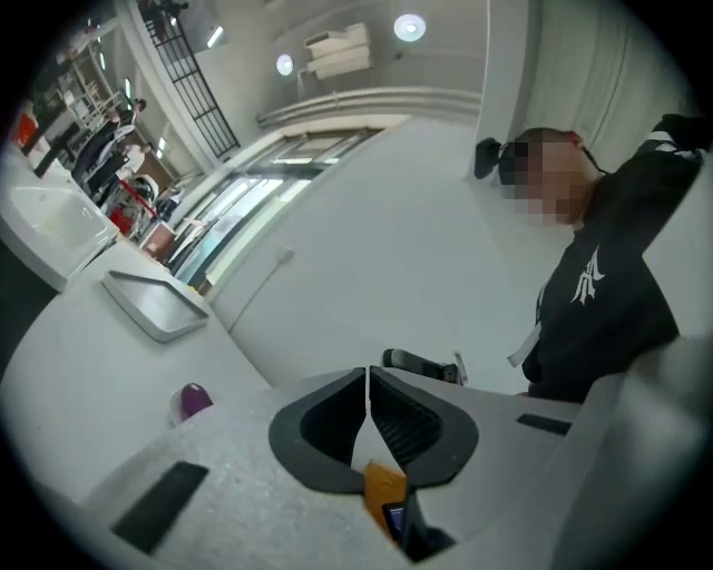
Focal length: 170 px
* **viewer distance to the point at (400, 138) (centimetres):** 163
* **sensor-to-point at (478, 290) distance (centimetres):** 69
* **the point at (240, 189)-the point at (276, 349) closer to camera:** point at (276, 349)
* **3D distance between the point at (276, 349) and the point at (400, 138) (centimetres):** 240
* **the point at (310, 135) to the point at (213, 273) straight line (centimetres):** 449
